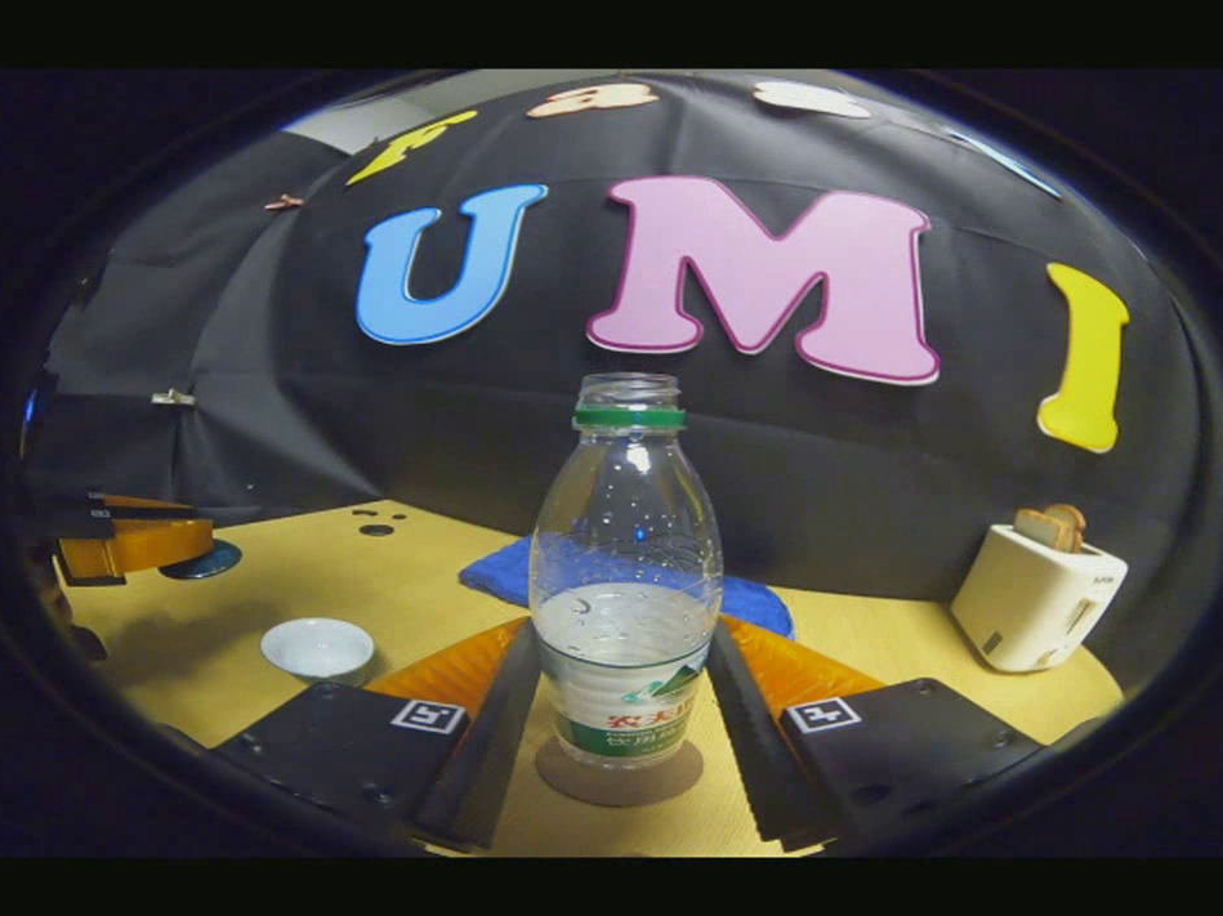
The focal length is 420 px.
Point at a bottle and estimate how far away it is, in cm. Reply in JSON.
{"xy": [624, 549], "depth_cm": 11.4}
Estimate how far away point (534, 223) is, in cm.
50.3
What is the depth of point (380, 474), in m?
0.714
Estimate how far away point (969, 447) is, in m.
0.420
